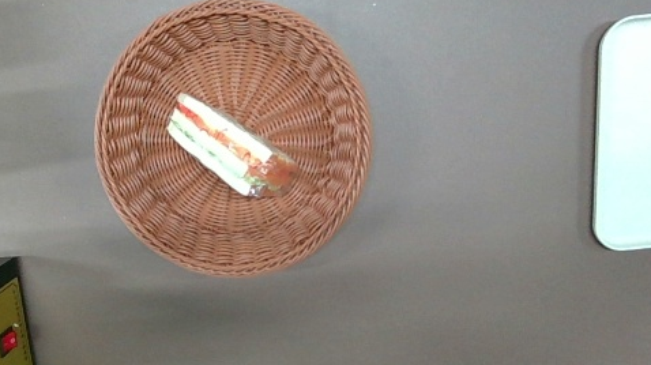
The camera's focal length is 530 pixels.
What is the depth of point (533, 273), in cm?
63.9
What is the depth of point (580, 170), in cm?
61.2
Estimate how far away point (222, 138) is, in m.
0.522
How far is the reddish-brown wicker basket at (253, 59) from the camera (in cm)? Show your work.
Real size ≈ 29.0 cm
Edge pixels: (96, 136), (369, 136)
Size in pixels = 369 − 96 = 273 px
Distance = focal length × real size ÷ size in pixels = 530 × 29.0 ÷ 273 = 56.3 cm
